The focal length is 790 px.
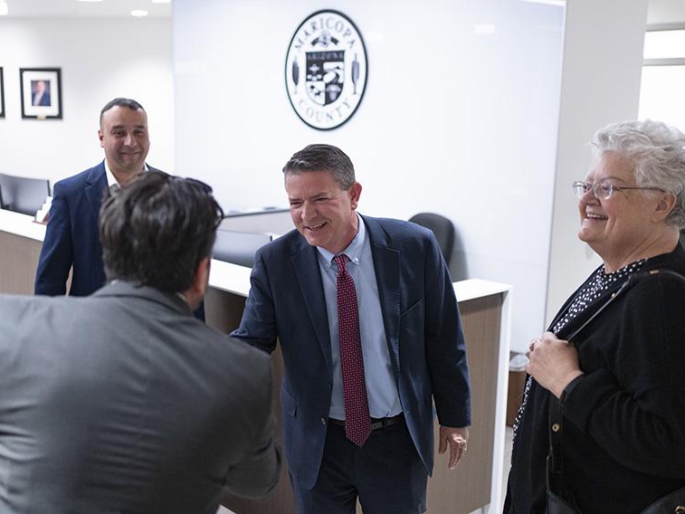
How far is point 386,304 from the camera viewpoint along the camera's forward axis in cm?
212

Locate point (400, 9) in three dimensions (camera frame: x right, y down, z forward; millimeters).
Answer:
(409, -1750, 5564)

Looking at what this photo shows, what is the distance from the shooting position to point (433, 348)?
2.24 metres

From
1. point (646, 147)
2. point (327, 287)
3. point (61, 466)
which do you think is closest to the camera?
point (61, 466)

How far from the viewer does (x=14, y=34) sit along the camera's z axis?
10.9 m

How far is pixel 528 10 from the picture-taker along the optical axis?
476 cm

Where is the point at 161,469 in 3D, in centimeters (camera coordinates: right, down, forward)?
(-27, 32, 117)

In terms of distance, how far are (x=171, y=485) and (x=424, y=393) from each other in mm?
1131

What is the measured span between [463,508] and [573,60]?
273 cm

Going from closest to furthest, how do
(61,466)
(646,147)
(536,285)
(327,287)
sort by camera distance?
(61,466), (646,147), (327,287), (536,285)

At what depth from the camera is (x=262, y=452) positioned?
131cm

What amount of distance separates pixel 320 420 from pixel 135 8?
28.5ft

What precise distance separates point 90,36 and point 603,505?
1070 cm

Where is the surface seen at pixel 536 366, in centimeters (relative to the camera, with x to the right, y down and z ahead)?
(42, 23, 170)

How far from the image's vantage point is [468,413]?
7.48ft

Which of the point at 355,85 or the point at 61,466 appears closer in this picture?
the point at 61,466

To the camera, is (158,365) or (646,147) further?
(646,147)

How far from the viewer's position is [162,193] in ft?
4.06

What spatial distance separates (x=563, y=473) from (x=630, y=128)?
2.48ft

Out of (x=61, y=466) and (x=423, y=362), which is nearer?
(x=61, y=466)

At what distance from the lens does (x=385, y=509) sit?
2167mm

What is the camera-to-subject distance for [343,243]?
214 cm

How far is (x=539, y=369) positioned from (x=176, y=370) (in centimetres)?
85
